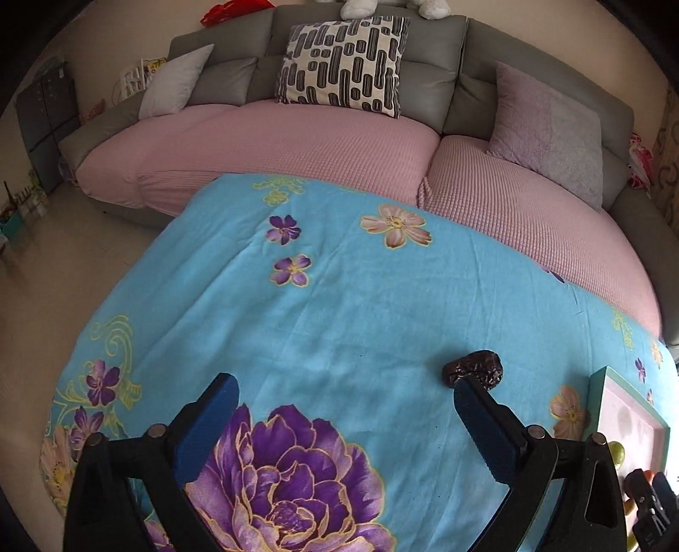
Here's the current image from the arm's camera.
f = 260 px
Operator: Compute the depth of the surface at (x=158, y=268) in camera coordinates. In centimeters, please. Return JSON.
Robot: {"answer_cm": 25}
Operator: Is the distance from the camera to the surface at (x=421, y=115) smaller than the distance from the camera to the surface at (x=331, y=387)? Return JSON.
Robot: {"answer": false}
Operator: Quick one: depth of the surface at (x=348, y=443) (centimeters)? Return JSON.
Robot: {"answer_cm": 18}
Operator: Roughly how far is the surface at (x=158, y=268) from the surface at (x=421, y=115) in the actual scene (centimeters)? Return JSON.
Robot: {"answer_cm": 85}
